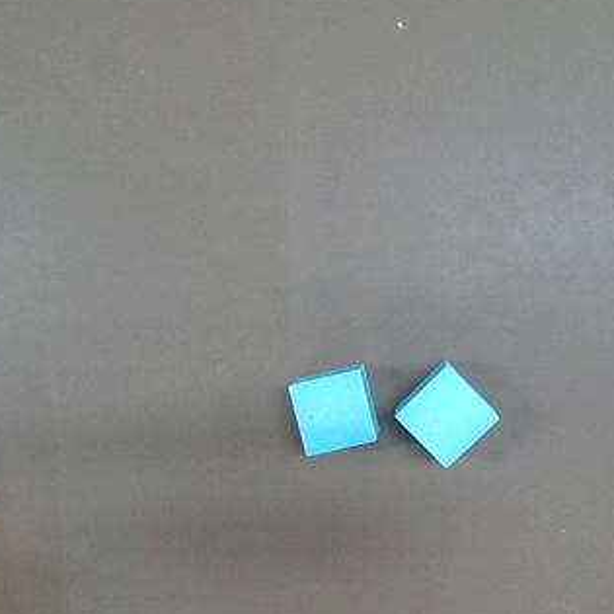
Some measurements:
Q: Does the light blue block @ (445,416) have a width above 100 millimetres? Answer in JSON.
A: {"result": false}
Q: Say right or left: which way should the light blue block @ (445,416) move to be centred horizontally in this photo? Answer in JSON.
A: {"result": "left"}
